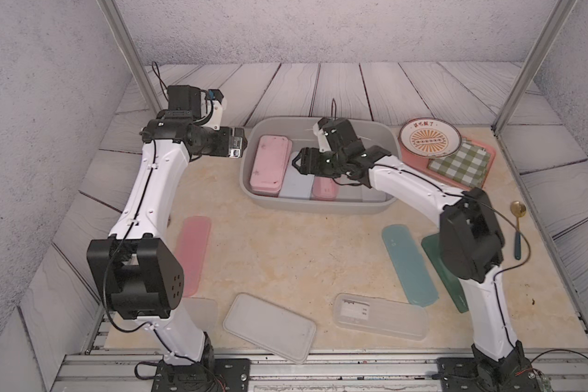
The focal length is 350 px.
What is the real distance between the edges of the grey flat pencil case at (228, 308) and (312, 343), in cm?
20.9
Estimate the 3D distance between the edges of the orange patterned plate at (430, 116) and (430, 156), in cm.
16.9
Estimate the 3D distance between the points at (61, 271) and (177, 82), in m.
0.620
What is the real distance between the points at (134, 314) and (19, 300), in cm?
31.6
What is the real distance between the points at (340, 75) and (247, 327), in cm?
75.2
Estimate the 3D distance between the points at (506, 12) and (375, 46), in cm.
36.0
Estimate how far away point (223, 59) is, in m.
1.067
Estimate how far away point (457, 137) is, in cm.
115.7
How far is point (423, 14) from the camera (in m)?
0.962
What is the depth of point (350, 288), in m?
0.875
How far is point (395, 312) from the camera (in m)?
0.829
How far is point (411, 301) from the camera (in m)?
0.846
